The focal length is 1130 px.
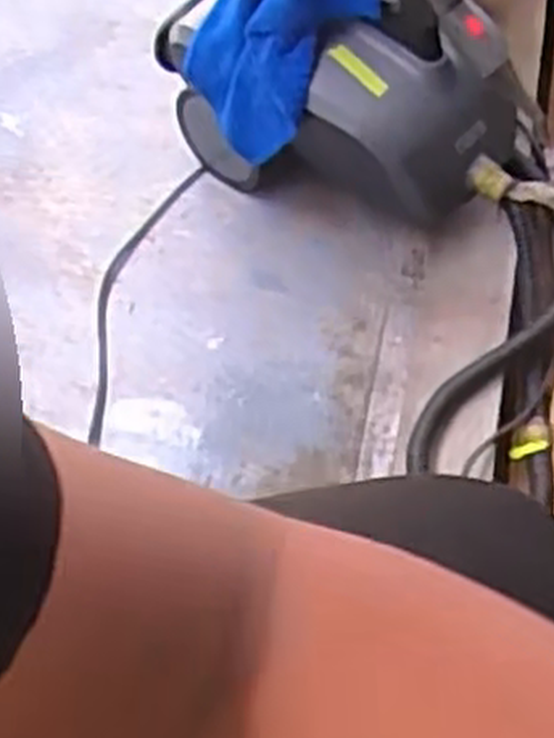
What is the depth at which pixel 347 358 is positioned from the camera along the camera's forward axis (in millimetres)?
1239

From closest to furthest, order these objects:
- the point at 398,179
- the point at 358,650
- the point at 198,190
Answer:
the point at 358,650, the point at 398,179, the point at 198,190

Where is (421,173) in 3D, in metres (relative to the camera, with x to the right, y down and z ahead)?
(0.159, -0.216, 1.239)

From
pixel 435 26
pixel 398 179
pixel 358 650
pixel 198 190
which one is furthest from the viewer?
pixel 198 190

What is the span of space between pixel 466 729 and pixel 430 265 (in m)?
1.029

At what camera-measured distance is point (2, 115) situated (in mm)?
1481

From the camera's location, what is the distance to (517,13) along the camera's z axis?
5.044ft

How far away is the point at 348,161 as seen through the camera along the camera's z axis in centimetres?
124.3

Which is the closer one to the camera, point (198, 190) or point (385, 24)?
point (385, 24)

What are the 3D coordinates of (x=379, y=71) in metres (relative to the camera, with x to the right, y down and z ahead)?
(0.107, -0.310, 1.172)

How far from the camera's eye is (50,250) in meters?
1.377

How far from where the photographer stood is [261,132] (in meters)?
1.236

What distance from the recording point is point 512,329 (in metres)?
1.258

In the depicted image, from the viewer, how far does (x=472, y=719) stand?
0.299 m

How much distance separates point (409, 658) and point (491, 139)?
3.277ft

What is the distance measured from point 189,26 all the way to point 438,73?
0.974 feet

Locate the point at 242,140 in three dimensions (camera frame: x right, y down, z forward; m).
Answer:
(-0.039, -0.258, 1.275)

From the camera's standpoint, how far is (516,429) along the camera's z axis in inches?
46.61

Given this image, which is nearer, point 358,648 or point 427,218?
point 358,648

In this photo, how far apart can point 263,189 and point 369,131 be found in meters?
0.211

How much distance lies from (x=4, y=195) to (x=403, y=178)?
514 mm

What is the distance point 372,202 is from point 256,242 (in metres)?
0.147

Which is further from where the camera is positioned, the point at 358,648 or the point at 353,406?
the point at 353,406
